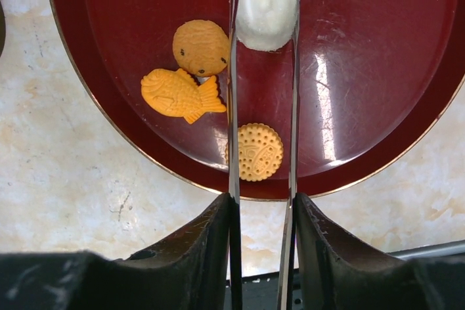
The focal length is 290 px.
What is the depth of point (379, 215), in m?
0.273
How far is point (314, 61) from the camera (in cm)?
22.6
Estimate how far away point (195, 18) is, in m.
0.212
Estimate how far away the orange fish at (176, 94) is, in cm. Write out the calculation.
Physical size ≈ 6.2 cm
Opposite edges: (141, 86), (224, 105)
Apparent size = sqrt((224 - 141)^2 + (105 - 86)^2) = 85 px
Depth = focal length * physical size / apparent size = 290 * 6.2 / 85 = 21.2 cm
